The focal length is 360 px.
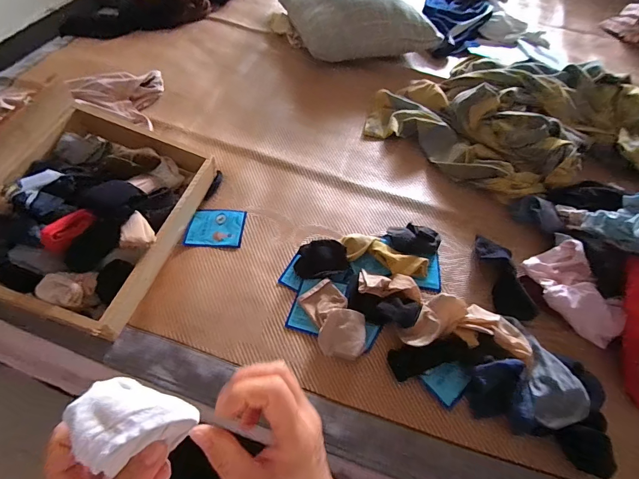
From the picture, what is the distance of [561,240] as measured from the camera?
67.8 cm

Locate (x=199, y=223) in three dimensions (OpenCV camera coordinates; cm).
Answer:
(-23.6, -3.0, 71.5)

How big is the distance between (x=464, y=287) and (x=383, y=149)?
1.288 ft

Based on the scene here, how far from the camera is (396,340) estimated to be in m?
0.58

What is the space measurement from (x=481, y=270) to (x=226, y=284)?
47.3 cm

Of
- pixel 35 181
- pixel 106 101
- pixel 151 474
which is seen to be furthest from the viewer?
pixel 106 101

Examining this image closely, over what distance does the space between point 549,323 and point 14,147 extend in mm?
952

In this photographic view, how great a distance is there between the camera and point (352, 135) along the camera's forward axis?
0.89 metres

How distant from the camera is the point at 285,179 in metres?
0.80

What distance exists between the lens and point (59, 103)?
0.67 m

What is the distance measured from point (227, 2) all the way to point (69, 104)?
750 mm

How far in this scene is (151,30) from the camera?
3.543 feet

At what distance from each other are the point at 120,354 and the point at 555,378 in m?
0.68

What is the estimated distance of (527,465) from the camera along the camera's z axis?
1.609 ft

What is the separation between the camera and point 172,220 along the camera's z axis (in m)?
0.65

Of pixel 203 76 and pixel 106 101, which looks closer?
pixel 106 101

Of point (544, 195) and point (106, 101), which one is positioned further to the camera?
point (106, 101)

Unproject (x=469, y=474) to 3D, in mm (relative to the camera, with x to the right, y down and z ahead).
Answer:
(217, 339, 511)

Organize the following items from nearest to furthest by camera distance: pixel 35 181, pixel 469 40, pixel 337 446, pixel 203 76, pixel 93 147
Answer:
pixel 337 446
pixel 35 181
pixel 93 147
pixel 203 76
pixel 469 40

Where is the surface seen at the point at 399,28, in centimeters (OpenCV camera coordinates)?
(22.4, -58.5, 99.1)

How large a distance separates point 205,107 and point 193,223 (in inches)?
13.98

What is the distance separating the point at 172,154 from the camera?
77.2cm
